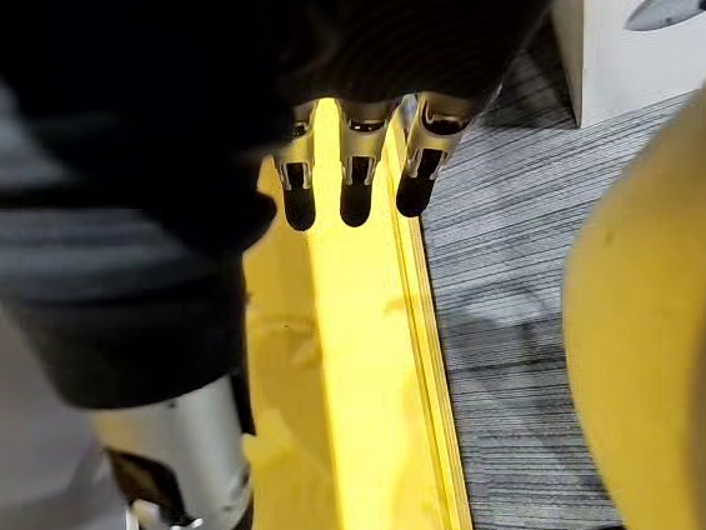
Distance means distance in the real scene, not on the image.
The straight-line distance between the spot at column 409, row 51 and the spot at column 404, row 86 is 0.9cm.
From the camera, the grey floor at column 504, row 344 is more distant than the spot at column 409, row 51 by 47.2cm.
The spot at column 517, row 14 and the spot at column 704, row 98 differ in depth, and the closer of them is the spot at column 517, row 14.
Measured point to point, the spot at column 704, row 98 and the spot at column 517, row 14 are 10.3cm apart.
